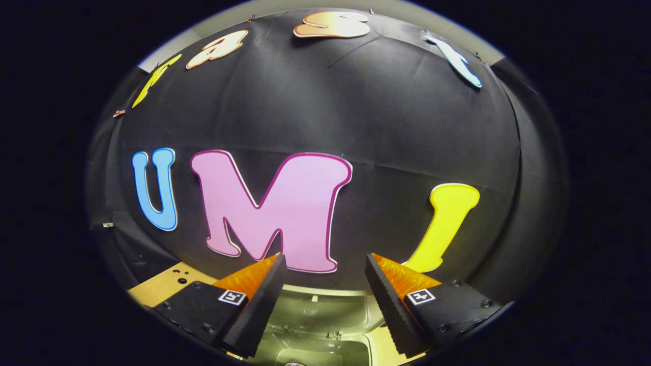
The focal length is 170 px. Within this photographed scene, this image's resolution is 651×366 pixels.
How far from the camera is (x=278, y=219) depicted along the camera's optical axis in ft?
0.982

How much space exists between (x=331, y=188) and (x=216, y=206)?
0.829ft

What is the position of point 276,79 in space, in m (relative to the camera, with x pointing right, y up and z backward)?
(-0.093, 0.239, -0.236)

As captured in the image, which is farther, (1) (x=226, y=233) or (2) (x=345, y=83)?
(1) (x=226, y=233)

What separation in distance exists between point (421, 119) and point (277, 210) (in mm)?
331

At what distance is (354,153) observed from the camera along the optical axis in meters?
0.263

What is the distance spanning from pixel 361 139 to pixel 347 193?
0.356 ft

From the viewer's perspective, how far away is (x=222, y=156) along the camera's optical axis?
10.67 inches

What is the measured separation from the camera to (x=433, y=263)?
32.3 cm

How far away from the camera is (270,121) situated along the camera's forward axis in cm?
25.7

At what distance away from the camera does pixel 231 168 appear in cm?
27.6

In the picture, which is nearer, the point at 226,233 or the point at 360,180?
the point at 360,180

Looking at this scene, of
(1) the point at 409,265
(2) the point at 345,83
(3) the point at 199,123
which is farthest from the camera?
(1) the point at 409,265

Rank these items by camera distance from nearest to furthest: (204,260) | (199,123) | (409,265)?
1. (199,123)
2. (409,265)
3. (204,260)

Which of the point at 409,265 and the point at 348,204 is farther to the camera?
the point at 409,265

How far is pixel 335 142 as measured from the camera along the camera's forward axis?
0.261 meters

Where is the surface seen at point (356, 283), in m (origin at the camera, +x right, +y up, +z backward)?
(0.079, -0.276, -0.351)

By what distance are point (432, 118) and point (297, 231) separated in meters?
0.363

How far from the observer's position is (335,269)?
1.092 ft

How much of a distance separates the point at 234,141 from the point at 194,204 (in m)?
0.213

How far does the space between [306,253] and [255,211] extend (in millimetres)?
146

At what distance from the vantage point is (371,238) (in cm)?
30.5

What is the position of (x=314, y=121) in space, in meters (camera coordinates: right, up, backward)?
(-0.018, 0.128, -0.254)
